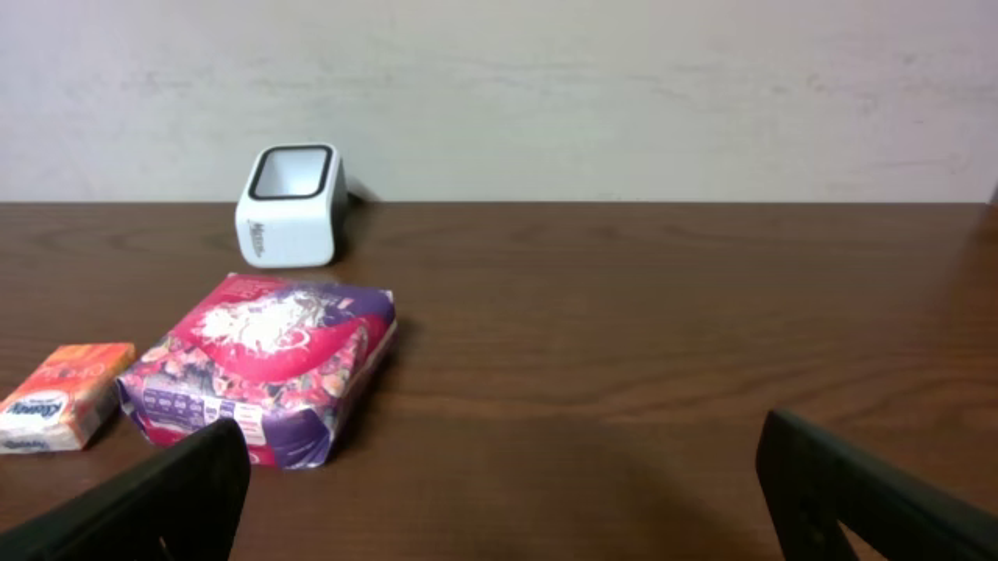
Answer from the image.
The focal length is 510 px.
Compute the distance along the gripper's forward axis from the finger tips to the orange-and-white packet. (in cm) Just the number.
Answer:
16.1
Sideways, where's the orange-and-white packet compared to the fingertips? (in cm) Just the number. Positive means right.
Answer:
-25.7
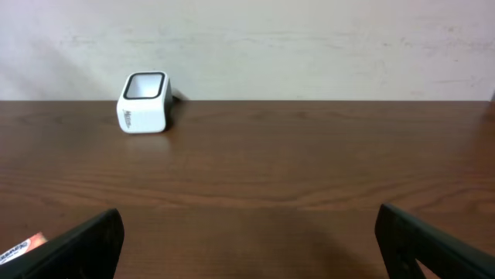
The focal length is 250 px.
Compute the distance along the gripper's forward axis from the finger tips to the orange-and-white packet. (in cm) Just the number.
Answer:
12.3
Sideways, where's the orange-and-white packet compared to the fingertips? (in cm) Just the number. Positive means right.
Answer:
-24.5
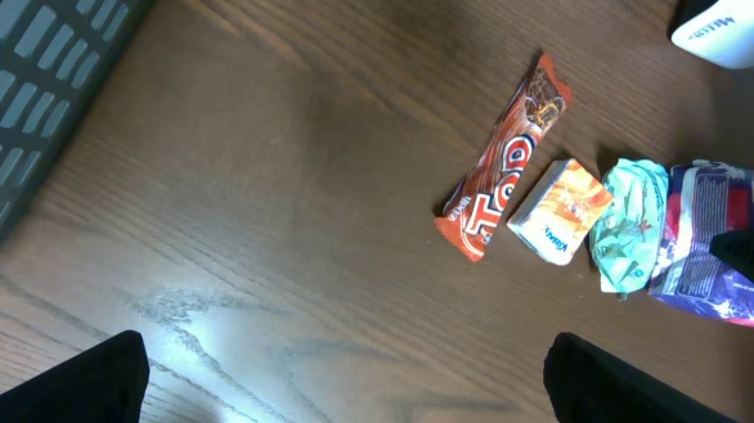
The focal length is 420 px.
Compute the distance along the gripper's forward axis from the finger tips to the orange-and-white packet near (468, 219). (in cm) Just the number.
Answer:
22.3
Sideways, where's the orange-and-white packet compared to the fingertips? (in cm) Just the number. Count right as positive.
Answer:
9.8
